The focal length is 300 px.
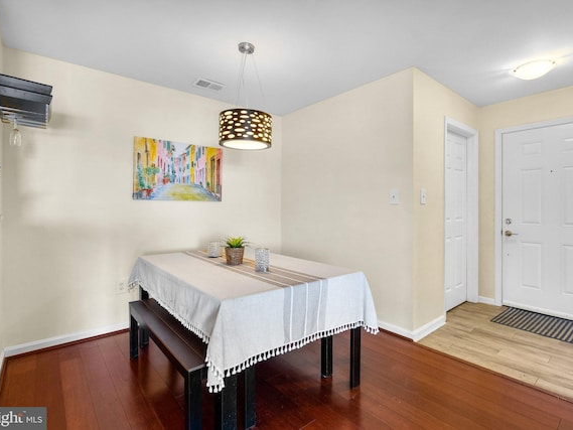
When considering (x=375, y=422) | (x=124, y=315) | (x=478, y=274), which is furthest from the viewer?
(x=478, y=274)

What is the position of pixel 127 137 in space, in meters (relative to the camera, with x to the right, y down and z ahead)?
(-1.52, -0.74, 2.98)

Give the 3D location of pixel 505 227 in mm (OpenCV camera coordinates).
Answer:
(2599, 143, 3501)

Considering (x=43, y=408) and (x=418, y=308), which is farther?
(x=418, y=308)

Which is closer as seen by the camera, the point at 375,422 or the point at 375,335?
the point at 375,422

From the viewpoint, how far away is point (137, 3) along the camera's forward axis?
1.90 metres

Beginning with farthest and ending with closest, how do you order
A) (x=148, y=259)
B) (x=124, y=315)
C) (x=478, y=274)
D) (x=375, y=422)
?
(x=478, y=274), (x=124, y=315), (x=148, y=259), (x=375, y=422)

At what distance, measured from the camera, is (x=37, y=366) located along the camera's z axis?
7.66ft

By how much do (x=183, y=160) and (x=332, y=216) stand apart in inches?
68.5

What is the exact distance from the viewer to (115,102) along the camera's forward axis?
2.91m

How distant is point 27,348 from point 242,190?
2.43 metres

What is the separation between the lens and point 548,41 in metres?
2.18

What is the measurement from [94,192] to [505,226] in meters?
4.39

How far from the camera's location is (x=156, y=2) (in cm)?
189

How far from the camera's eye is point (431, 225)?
287cm

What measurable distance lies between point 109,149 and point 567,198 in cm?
460

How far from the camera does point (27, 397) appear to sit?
195 cm

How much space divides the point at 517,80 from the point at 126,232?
4035 millimetres

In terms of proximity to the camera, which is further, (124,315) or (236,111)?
(124,315)

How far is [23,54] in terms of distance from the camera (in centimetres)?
251

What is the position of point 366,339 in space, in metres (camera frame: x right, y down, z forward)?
(0.73, 1.14, 2.75)

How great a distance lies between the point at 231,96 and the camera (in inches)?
134

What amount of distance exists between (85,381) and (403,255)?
2.62 meters
